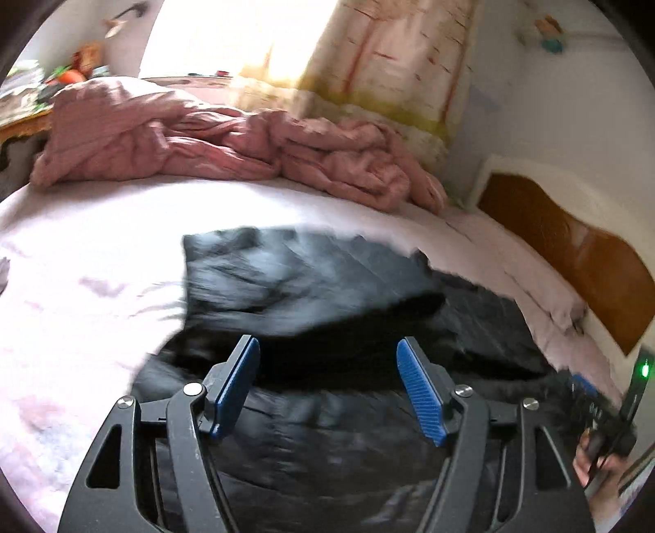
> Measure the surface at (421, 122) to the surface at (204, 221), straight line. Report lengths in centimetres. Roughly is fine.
115 cm
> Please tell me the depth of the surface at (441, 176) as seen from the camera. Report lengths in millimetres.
1335 mm
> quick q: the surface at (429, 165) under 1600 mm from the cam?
yes
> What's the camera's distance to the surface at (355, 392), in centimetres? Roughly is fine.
17 cm
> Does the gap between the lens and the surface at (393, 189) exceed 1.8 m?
no
